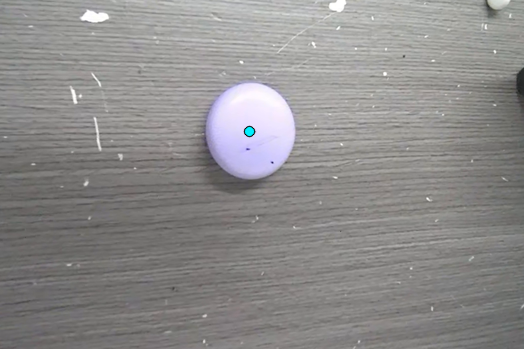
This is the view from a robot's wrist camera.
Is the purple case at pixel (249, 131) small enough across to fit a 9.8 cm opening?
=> yes
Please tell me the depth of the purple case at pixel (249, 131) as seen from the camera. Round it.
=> I'd estimate 24 cm.
